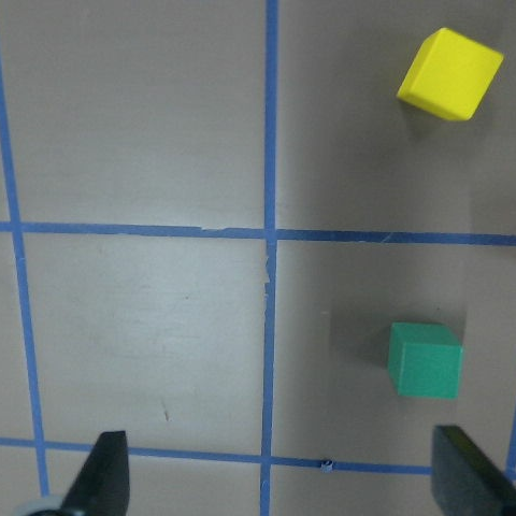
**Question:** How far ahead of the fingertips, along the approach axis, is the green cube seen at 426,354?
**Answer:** About 24.9 cm

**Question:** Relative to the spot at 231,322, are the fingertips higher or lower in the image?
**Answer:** Lower

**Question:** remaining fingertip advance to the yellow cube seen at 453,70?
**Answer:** About 21.6 cm

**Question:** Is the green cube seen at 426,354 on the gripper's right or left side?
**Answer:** Right

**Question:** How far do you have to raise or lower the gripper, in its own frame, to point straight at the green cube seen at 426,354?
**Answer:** Down 4.9 cm

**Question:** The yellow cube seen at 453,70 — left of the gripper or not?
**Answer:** No

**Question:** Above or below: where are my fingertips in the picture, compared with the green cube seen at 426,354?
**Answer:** Below

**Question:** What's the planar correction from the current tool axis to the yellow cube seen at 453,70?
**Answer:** Right 13.9 cm, up 16.9 cm

